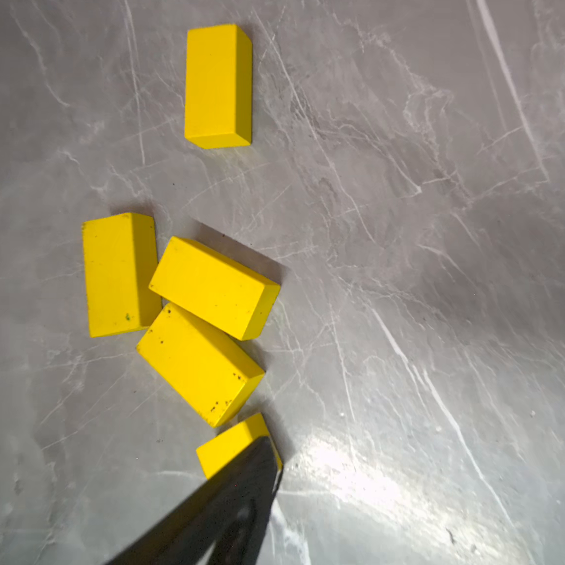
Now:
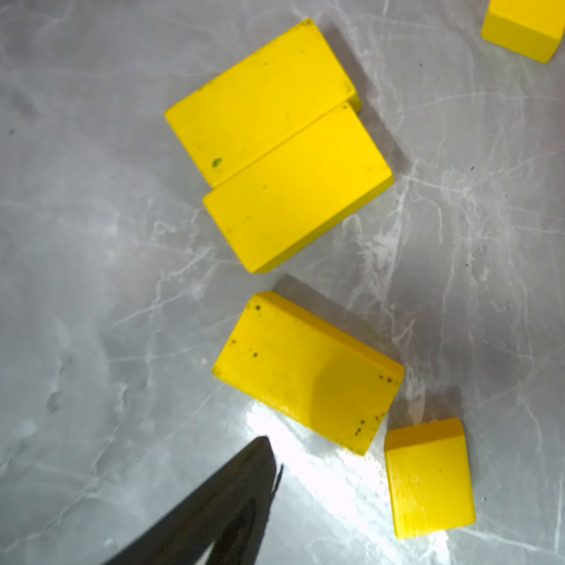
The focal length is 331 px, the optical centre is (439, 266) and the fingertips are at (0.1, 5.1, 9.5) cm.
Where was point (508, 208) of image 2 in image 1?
[255, 251]
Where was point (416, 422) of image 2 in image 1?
[232, 425]
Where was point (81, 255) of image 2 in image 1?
[12, 389]
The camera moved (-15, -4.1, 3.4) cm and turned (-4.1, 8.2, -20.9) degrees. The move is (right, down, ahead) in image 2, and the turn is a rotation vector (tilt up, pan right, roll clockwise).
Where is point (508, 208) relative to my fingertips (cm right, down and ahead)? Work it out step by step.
Same point in image 1: (255, 251)
Lens distortion: small
With the camera's turn undone = (255, 251) rotated by (4.1, -8.2, 20.9) degrees = (210, 144)
Parallax in x = 210 - 508 = -298 px
Pixels from centre = 210 - 439 = -229 px
Depth = (focal length × move right - pixels from centre × move ahead) / parallax = (331 × (-15) - (-229) × 3.4) / (-298) = (-4965 - (-778.6)) / (-298) = -4186.4 / (-298) = 14.0 cm
Right of the camera ≈ 2.9 cm
Down from the camera ≈ -2.3 cm
Offset = (right, down, depth) - fingertips = (2.9, -2.3, 14.0) - (0.1, 5.1, 9.5) = (2.8, -7.4, 4.5) cm
Would the fingertips close on that exact spot? no
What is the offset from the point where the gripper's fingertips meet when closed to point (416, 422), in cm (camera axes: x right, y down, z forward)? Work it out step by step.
Same point in image 1: (232, 425)
Lens distortion: small
With the camera's turn undone = (232, 425) rotated by (4.1, -8.2, 20.9) degrees = (121, 314)
Parallax in x = 121 - 416 = -295 px
Pixels from centre = 121 - 439 = -318 px
Depth = (focal length × move right - pixels from centre × move ahead) / parallax = (331 × (-15) - (-318) × 3.4) / (-295) = (-4965 - (-1081.2)) / (-295) = -3883.8 / (-295) = 13.2 cm
Right of the camera ≈ -0.9 cm
Down from the camera ≈ 5.8 cm
Offset = (right, down, depth) - fingertips = (-0.9, 5.8, 13.2) - (0.1, 5.1, 9.5) = (-1.0, 0.7, 3.7) cm
Would the fingertips close on that exact spot? no
